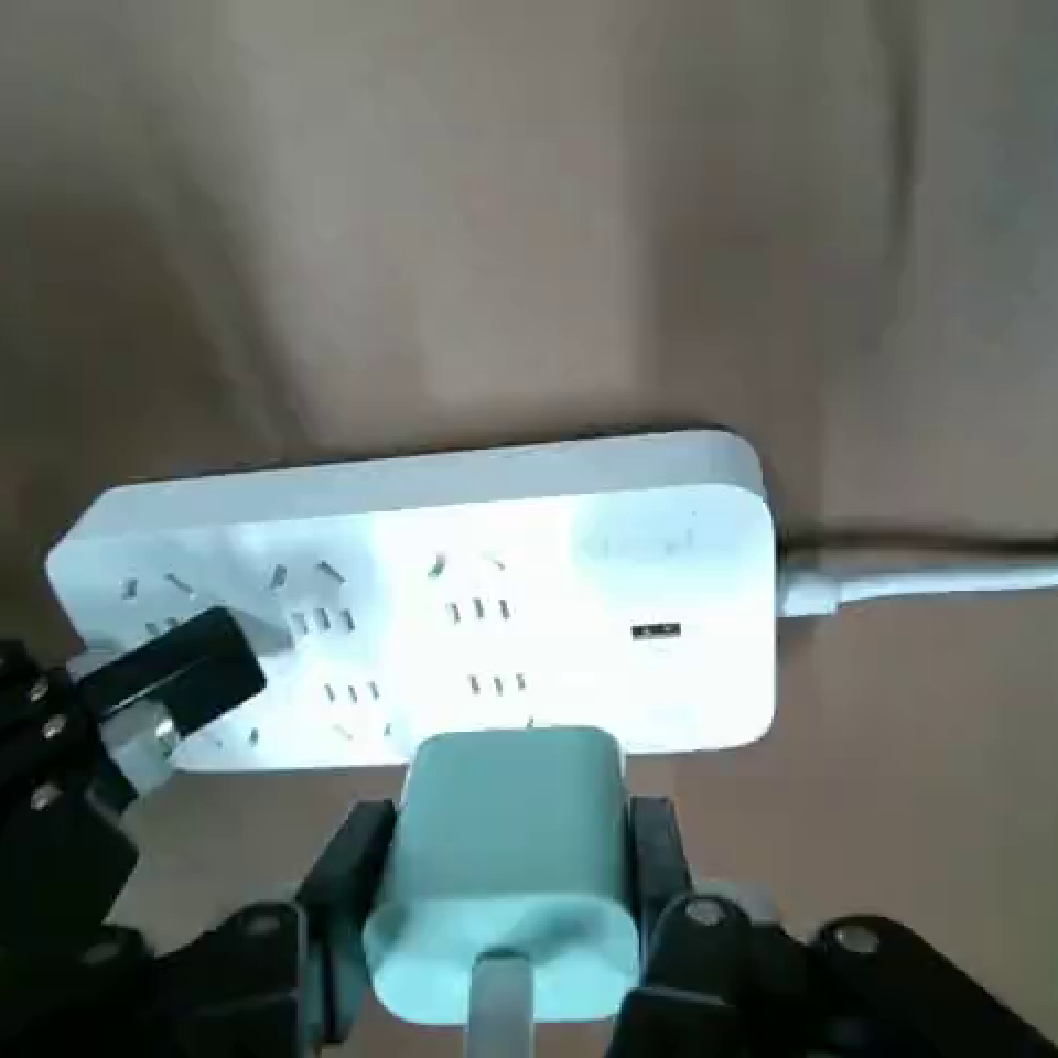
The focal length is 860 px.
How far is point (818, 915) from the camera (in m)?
0.328
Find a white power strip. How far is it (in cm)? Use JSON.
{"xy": [576, 583], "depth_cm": 20.7}
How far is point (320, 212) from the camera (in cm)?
18.8
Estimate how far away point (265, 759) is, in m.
0.251
